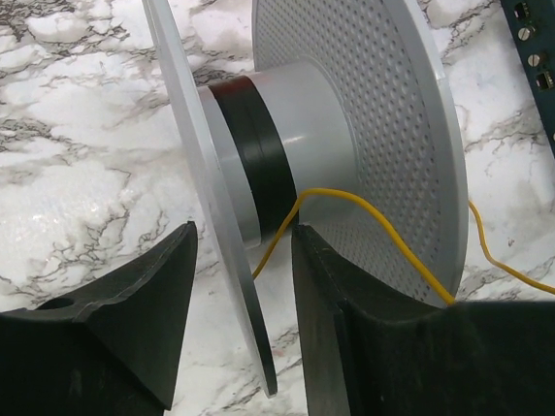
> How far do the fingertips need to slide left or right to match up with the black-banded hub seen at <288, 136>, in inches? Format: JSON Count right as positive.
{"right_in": 0.7}
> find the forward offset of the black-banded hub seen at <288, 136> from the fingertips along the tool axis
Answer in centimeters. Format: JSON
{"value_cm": 3.2}
